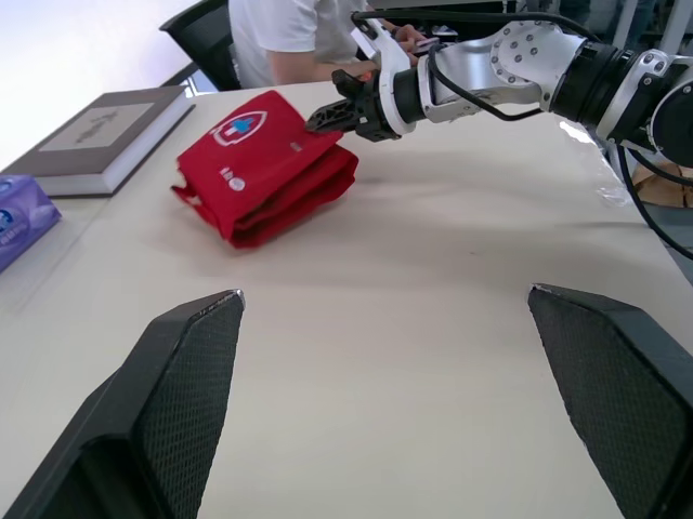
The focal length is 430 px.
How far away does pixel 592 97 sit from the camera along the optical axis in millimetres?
302

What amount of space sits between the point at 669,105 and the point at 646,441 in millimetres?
290

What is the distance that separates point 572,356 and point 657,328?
0.73 inches

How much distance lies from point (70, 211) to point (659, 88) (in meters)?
0.59

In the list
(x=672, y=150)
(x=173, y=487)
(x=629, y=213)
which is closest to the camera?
(x=173, y=487)

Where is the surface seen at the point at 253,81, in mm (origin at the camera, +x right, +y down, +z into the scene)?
(-221, -423, 973)

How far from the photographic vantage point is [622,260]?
33.9 cm

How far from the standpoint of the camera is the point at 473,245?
36.9 cm

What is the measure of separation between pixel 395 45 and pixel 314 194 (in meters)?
0.15

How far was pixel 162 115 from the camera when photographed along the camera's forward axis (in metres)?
0.61

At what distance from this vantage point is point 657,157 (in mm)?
300

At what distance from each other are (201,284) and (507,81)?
30.1 centimetres

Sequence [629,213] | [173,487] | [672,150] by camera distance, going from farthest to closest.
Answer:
1. [629,213]
2. [672,150]
3. [173,487]

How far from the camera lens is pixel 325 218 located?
42.0cm

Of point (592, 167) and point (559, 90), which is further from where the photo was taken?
point (592, 167)

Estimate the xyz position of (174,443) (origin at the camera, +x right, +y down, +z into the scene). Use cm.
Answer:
(-2.7, 2.8, 6.5)

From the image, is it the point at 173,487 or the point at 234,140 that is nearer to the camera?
the point at 173,487

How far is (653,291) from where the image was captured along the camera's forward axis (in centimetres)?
31.3

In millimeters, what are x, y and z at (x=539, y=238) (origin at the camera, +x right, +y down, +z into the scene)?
(166, -22, 367)

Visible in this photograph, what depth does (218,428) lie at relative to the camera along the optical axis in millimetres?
84

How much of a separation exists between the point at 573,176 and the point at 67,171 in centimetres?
58.4

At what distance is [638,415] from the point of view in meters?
0.07
